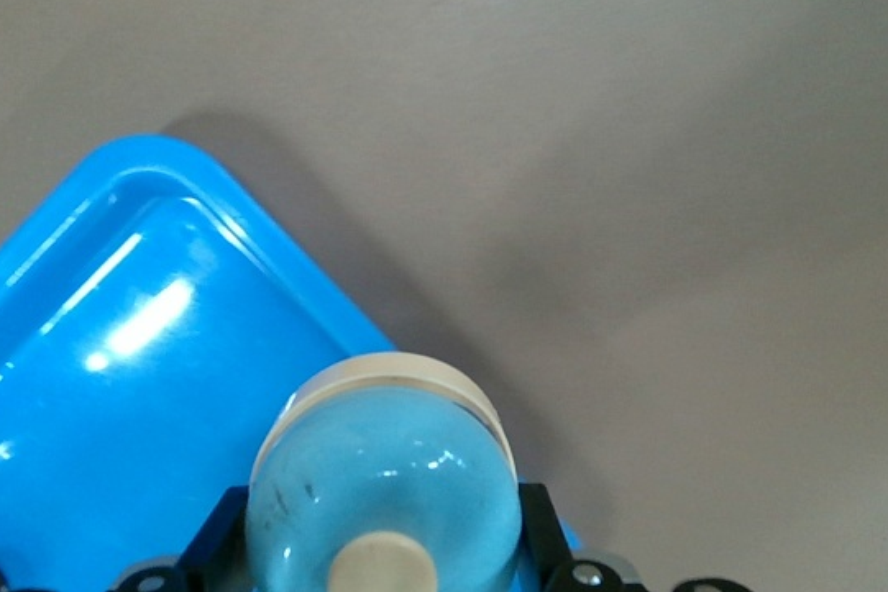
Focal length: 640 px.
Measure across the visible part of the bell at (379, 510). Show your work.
Actual size ~ 5.5 cm
Edges: (247, 510), (521, 510)
Size in the image = 521 - 247 = 274 px
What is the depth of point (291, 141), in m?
0.25
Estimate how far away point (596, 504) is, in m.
0.28
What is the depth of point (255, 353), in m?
0.26
